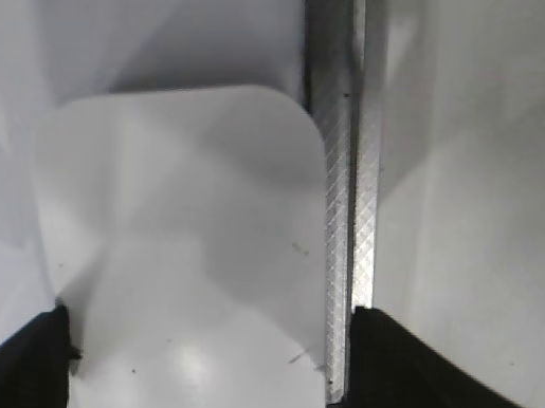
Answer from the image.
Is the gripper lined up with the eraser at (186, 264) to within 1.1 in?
yes
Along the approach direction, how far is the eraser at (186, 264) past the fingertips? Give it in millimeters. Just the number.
8
